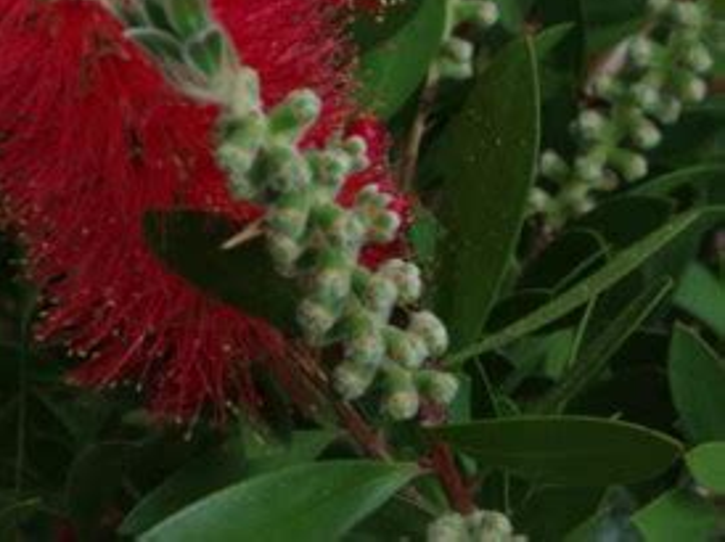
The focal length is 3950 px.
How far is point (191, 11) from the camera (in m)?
0.483
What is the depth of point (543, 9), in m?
0.630
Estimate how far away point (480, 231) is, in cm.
56.1
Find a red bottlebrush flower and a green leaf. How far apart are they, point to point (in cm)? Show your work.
Red bottlebrush flower: at (112, 96), depth: about 52.3 cm
Green leaf: at (488, 189), depth: about 56.2 cm
Gap in the image plane: about 5.5 cm
Depth gap = 56.2 - 52.3 = 3.9 cm
Straight-line distance = sqrt(gap in the image plane^2 + depth gap^2) = sqrt(5.5^2 + 3.9^2) = 6.7 cm
